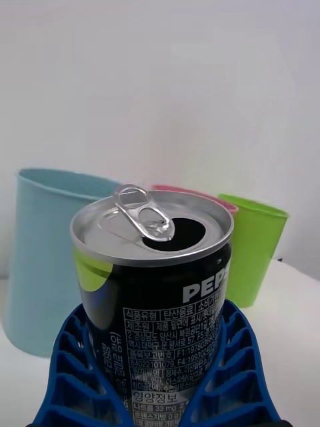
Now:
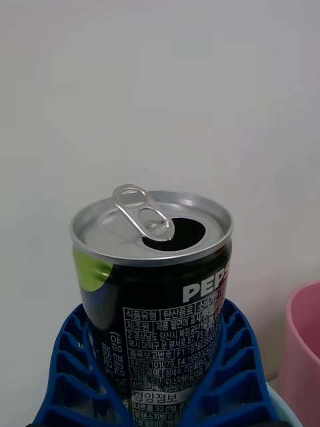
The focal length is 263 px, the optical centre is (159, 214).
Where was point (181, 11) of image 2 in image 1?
[129, 23]
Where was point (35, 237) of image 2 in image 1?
[30, 102]
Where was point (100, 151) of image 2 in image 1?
[76, 72]
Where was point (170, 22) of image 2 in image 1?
[123, 25]
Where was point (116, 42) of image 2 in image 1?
[96, 24]
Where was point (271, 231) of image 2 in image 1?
[158, 158]
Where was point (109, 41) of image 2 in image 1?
[93, 22]
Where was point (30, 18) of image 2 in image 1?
out of view
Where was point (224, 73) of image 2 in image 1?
[145, 59]
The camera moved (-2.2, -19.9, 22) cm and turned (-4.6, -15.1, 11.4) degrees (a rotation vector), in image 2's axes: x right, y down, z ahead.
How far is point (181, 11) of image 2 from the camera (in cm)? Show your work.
Same point in image 1: (129, 23)
Lens distortion: too large to triangulate
Depth by eye ≈ 21.5 cm
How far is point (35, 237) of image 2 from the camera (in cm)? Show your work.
Same point in image 1: (30, 102)
Lens distortion: small
Without the rotation = (30, 102) rotated by (4.6, 15.1, -11.4) degrees = (85, 108)
Parallax in y = 108 - 237 = -129 px
Pixels from centre = 108 - 214 = -106 px
Depth = (focal length * move down - pixels from centre * move ahead) / parallax = (263 * (-19.9) - (-106) * 22) / (-129) = (-5233.7 - (-2332)) / (-129) = -2901.7 / (-129) = 22.5 cm
